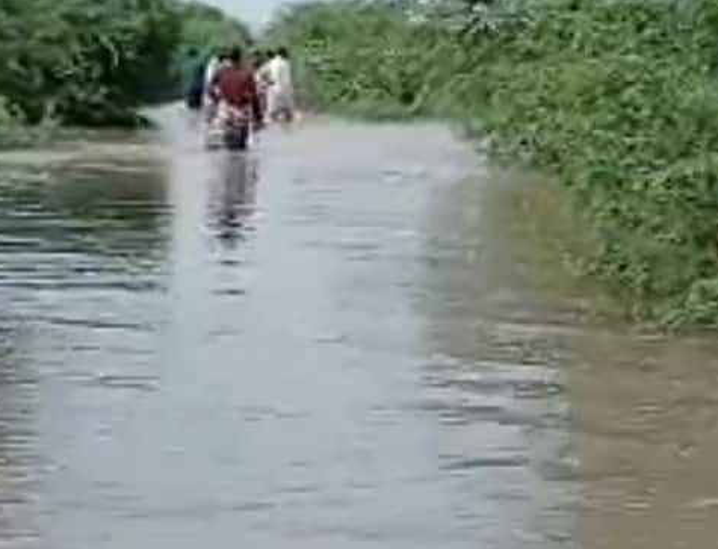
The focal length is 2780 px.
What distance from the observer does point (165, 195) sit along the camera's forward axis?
86.5ft

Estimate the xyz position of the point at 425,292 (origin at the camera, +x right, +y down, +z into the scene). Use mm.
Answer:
(428, 117, 17878)

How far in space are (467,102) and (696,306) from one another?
39.3 ft

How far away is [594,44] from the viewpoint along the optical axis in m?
18.5

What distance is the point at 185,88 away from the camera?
52723 mm

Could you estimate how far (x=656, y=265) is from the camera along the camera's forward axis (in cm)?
1698

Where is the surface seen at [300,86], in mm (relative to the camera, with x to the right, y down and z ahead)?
(-999, -3176, 47105)

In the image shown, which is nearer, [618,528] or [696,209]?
[618,528]

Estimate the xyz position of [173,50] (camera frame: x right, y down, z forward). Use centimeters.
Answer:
(-345, -415, 5161)

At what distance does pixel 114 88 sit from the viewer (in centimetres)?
4502

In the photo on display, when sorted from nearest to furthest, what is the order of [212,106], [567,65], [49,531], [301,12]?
[49,531], [567,65], [212,106], [301,12]

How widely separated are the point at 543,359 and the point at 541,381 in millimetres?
891

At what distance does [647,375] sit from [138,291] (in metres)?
4.37

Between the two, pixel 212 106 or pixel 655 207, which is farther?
pixel 212 106

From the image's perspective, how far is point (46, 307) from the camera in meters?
16.4

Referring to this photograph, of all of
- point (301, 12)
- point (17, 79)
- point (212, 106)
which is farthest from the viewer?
point (301, 12)

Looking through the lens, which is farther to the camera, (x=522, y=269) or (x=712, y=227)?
(x=522, y=269)

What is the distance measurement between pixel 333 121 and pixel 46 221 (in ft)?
74.0

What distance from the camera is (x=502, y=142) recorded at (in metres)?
27.3

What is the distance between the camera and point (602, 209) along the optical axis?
57.4 ft

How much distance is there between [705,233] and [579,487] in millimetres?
5486

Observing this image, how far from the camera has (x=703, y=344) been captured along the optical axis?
15327 mm

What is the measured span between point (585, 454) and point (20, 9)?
39.8 ft
